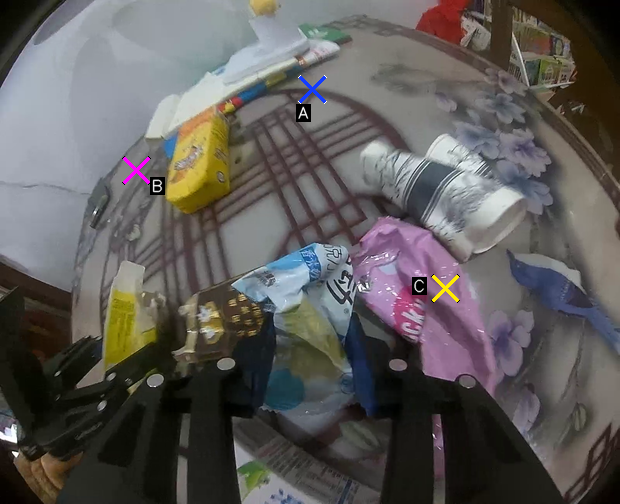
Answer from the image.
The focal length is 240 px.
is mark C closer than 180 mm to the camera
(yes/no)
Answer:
yes
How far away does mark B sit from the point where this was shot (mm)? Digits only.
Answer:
344
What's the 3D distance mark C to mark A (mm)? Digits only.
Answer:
263
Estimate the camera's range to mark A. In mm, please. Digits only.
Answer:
232
